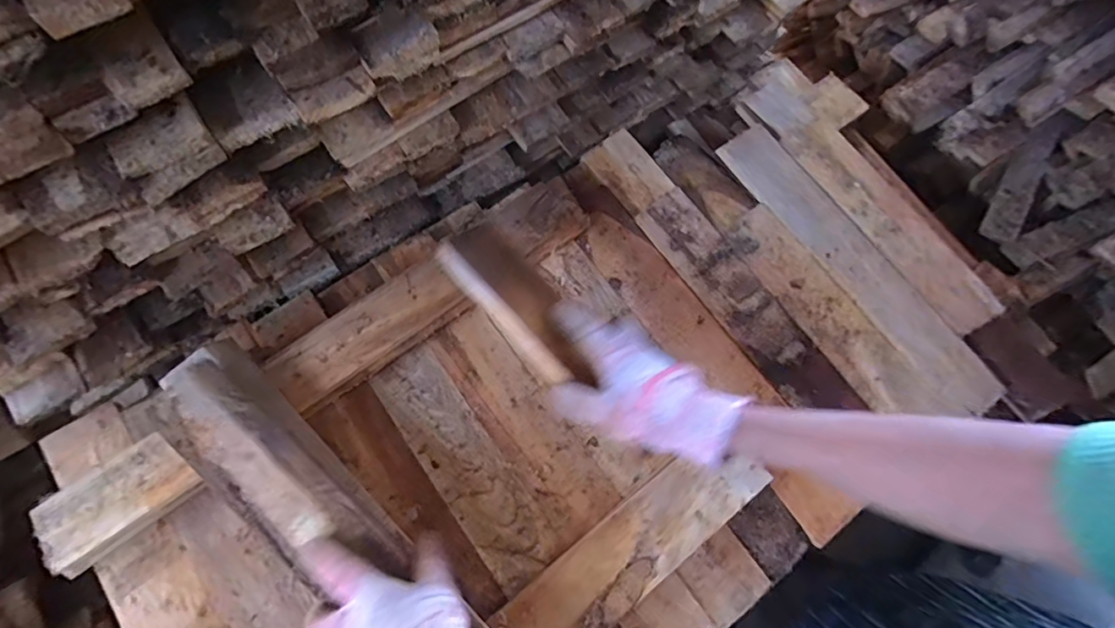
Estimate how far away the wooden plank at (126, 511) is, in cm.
49.0
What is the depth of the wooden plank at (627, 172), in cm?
67.1
